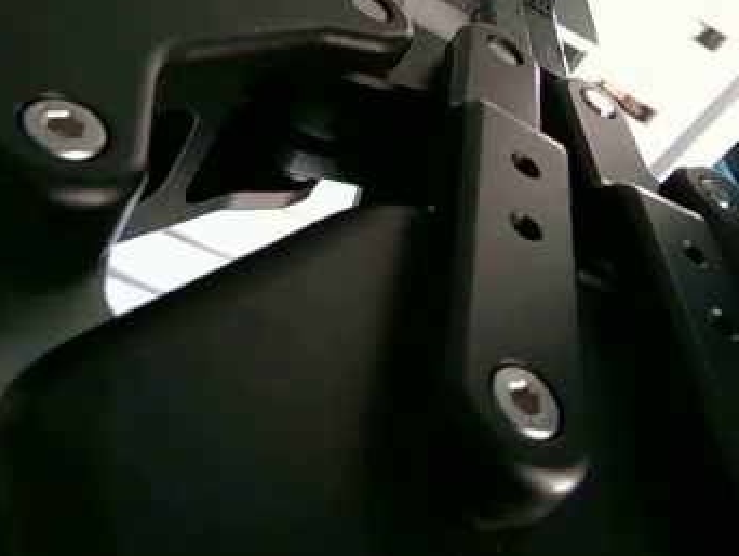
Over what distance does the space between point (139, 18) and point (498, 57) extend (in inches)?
2.16

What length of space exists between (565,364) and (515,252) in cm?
1.4

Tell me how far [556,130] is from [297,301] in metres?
0.07

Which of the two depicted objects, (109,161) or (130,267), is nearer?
(109,161)

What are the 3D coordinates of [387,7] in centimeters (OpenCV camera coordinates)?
(0.3, -3.9, 12.0)

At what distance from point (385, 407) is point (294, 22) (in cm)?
5.4

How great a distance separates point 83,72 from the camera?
0.08m

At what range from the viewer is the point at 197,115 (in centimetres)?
10.2

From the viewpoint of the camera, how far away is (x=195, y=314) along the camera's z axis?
0.07 meters

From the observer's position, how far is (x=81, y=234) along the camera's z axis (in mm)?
76

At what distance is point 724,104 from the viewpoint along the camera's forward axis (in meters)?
0.33

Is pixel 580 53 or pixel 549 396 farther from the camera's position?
pixel 580 53

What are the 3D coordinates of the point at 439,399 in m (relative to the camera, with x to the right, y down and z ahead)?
(0.006, 0.010, 0.073)

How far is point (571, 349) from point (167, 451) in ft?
0.12

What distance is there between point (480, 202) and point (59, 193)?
0.04m

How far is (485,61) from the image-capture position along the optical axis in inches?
4.75

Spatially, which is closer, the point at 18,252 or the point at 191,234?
the point at 18,252

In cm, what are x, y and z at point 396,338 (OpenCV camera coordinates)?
(0.3, 0.6, 8.1)

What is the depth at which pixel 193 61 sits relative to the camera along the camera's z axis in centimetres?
9.4

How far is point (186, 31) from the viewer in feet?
0.31

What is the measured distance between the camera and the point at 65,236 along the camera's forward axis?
0.08 m

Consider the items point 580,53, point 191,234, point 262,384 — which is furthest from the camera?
point 191,234

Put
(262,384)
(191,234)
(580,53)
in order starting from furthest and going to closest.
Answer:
(191,234) → (580,53) → (262,384)
